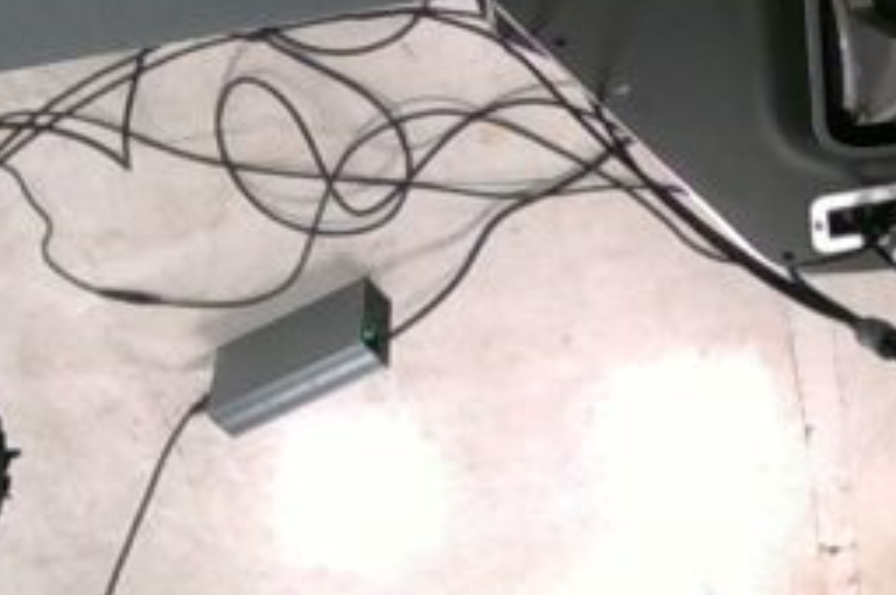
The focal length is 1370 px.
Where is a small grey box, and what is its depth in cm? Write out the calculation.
Pixel: (334, 341)
Edge pixels: (207, 401), (390, 313)
Size in the image = √((390 − 207)² + (401 − 313)²) = 203 px
True size ≈ 20.1 cm
Depth = focal length × true size / size in the image = 1370 × 20.1 / 203 = 135.7 cm
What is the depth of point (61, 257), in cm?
129.7
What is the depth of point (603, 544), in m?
1.531
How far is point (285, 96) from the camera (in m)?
1.197
